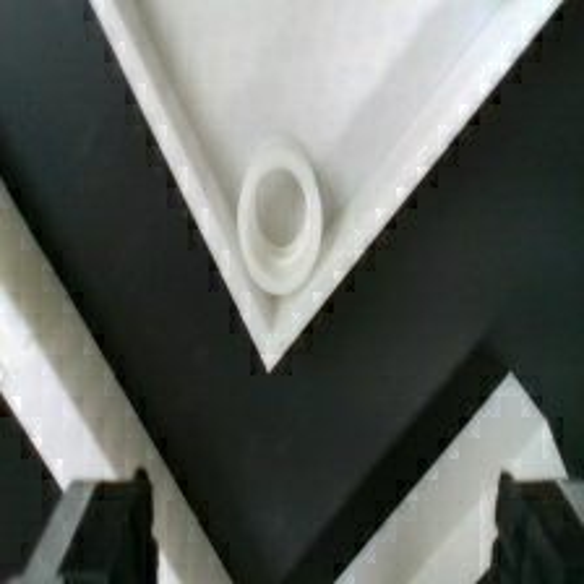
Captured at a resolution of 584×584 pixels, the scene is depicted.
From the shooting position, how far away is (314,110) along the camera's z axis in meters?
0.177

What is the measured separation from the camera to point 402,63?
0.576 ft

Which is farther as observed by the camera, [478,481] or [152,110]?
[478,481]

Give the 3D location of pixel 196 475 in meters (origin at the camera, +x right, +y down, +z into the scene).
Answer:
(-0.049, 0.052, 0.204)

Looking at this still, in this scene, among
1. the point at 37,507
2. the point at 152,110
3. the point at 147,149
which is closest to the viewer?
the point at 152,110

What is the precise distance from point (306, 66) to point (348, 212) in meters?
0.039

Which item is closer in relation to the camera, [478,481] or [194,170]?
[194,170]

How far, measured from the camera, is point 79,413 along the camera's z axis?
16.9 centimetres

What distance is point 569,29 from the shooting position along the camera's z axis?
178 mm

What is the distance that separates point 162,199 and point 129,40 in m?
0.044

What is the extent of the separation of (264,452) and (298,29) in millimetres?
112

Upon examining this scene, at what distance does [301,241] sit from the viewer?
0.174 metres

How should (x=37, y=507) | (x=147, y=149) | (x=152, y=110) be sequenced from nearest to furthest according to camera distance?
(x=152, y=110) < (x=147, y=149) < (x=37, y=507)

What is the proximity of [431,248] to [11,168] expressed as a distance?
0.606 ft

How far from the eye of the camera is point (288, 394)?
199 millimetres

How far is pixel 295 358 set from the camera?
0.642ft

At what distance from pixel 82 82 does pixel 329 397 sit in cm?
13.4

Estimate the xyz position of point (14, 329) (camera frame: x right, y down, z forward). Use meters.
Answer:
(-0.111, 0.009, 0.162)

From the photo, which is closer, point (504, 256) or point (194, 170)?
point (194, 170)

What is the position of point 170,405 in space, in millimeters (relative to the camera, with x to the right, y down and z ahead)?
(-60, 32, 197)

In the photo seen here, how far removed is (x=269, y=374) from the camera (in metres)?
0.197

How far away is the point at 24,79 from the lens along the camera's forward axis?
171 mm

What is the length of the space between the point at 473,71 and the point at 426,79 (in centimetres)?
2.5
